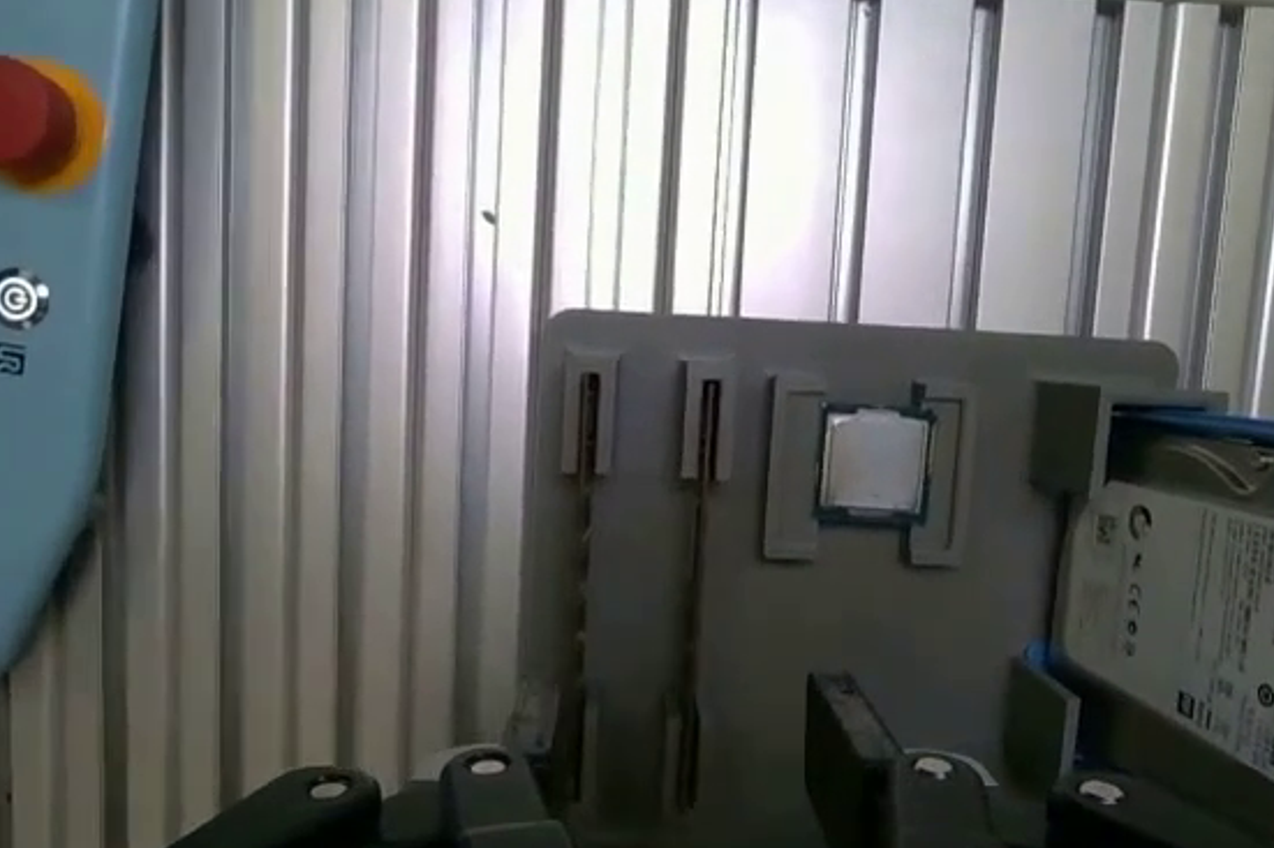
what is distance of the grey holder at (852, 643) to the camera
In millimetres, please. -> 302 mm
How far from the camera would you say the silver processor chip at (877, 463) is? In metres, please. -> 0.284 m
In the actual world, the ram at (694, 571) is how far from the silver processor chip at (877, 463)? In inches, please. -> 2.6 in
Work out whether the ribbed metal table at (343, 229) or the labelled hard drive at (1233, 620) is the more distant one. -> the ribbed metal table
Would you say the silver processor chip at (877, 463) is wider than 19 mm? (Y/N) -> Y
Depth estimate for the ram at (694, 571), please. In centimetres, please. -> 29.6 cm
